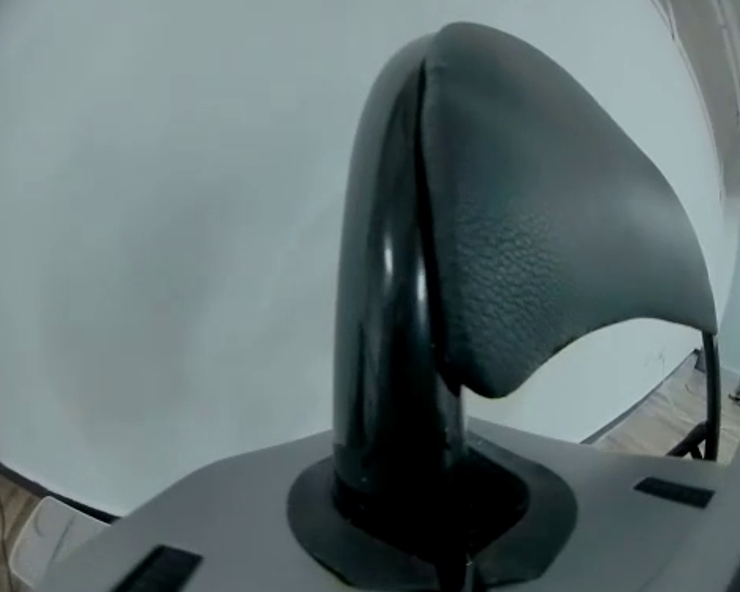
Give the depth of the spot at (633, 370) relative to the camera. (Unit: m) I'd estimate 0.561 m.
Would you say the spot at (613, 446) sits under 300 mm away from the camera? Nope
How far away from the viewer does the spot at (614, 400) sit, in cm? The spot at (614, 400) sits about 59.0 cm away.
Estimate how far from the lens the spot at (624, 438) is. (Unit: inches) That's 22.5 in.
